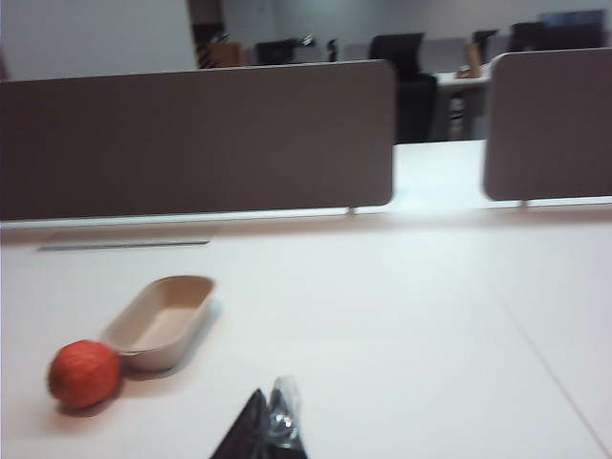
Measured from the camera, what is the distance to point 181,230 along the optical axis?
3.274ft

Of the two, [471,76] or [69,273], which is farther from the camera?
[471,76]

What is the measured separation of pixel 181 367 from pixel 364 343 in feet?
0.804

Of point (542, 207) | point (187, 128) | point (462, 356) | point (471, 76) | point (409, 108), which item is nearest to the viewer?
point (462, 356)

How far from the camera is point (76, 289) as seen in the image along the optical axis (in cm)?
77.7

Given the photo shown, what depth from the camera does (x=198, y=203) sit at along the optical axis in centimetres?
101.4

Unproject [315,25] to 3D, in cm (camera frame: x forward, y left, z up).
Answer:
(415.1, -3.4, 192.7)

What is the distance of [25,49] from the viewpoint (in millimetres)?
1947

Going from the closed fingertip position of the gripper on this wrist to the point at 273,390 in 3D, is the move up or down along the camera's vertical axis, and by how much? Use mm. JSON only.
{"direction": "down", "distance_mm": 149}

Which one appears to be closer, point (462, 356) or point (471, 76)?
point (462, 356)

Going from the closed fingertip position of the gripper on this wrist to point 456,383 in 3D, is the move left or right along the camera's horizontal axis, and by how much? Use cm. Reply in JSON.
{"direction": "right", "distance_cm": 18.0}

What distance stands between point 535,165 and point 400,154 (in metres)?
0.611

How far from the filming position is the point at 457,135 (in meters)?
3.854

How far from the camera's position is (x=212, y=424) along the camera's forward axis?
1.582ft

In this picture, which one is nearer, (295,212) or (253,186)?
(253,186)

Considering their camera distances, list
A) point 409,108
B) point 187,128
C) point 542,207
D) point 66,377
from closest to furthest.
point 66,377 → point 187,128 → point 542,207 → point 409,108

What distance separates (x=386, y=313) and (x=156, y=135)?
623 millimetres

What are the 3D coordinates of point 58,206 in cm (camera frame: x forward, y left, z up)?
(102.0, 59.0, 5.1)

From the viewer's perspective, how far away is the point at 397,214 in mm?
1022

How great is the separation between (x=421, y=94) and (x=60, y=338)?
5.869 ft

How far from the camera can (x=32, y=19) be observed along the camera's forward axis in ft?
6.354

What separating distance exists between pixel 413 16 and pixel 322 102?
370.1 centimetres

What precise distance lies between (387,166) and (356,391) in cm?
57.9

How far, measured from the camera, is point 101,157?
96.2 centimetres

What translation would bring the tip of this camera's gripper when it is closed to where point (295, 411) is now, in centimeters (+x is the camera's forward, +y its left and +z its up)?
(39.6, 0.9, -17.0)

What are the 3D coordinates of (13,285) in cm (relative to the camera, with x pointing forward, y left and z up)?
(80.1, 54.6, -10.5)

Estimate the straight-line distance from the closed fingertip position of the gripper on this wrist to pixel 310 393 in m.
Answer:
0.448
